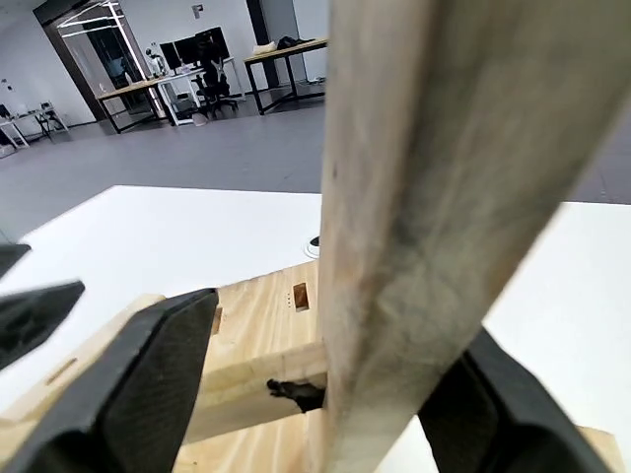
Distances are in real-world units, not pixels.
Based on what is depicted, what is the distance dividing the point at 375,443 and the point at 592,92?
83 millimetres

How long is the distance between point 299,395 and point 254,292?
0.08 metres

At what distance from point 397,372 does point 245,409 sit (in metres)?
0.05

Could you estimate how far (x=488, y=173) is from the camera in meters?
0.04

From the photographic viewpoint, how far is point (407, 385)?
6.3 centimetres

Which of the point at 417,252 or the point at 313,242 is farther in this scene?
the point at 313,242

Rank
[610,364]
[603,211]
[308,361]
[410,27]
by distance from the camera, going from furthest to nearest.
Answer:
[603,211]
[610,364]
[308,361]
[410,27]

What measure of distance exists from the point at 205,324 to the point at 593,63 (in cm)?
8.9

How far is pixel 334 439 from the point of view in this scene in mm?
77

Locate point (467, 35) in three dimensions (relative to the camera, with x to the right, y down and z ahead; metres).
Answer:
(0.016, -0.022, 0.030)

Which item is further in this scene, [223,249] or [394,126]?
[223,249]

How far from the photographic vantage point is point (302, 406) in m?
0.09

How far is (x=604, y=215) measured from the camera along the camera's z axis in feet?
1.04

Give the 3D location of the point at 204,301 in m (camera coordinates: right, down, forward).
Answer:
(-0.031, 0.012, 0.086)

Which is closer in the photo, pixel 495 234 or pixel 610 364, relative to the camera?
pixel 495 234

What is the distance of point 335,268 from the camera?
2.58 inches

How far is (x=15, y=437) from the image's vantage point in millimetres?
130

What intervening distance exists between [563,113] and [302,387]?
78 mm

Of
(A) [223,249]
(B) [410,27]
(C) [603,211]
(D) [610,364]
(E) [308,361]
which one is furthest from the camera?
(A) [223,249]

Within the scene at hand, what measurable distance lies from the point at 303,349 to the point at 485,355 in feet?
0.16

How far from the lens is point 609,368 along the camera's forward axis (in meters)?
0.21

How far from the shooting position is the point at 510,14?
2.9 cm

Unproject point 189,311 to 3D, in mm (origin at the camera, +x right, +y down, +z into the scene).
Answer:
(-32, 13, 79)
